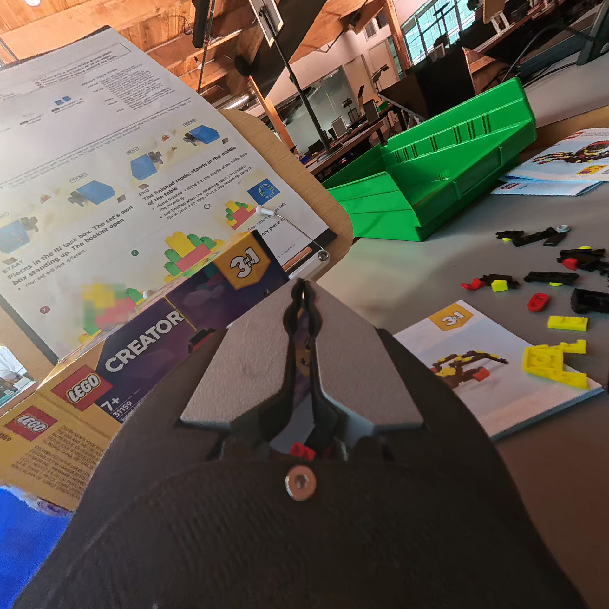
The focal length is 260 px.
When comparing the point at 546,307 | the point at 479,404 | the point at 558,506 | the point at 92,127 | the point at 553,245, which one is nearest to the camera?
the point at 558,506

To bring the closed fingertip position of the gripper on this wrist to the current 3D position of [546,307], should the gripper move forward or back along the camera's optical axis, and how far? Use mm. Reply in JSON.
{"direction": "forward", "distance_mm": 21}

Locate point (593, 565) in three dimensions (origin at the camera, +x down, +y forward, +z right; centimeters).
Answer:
(9.2, 9.0, 10.1)

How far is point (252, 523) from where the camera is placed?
0.045 m

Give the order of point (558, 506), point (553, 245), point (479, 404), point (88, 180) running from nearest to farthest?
point (558, 506) < point (479, 404) < point (553, 245) < point (88, 180)

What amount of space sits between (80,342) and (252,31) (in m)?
6.977

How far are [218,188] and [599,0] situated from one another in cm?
570.1

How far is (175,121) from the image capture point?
29.7 cm

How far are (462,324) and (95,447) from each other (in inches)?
10.25

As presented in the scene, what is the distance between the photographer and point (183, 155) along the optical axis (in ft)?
0.938

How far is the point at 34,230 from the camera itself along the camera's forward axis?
0.780 feet

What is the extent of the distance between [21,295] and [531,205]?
499 mm

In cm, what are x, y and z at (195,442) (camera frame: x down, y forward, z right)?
(3.3, 6.0, -2.6)

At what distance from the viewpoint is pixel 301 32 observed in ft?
13.983

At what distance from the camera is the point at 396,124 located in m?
4.984

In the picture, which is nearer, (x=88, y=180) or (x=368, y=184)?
(x=88, y=180)

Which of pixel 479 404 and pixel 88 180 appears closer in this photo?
pixel 479 404

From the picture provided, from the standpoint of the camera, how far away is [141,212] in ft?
0.858

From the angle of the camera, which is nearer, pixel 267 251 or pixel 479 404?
pixel 479 404

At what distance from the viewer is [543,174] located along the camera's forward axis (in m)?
0.292

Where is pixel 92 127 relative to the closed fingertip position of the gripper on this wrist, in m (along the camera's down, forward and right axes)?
(-0.182, 0.132, -0.236)

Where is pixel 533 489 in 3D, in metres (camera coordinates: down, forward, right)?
(0.081, 0.111, 0.100)

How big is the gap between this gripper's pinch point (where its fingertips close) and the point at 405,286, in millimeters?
166

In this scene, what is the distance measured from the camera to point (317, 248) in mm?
291

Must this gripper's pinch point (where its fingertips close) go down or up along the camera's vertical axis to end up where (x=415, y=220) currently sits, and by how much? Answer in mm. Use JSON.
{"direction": "up", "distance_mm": 86}

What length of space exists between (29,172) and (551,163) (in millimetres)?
565

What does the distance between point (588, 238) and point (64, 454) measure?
15.30 inches
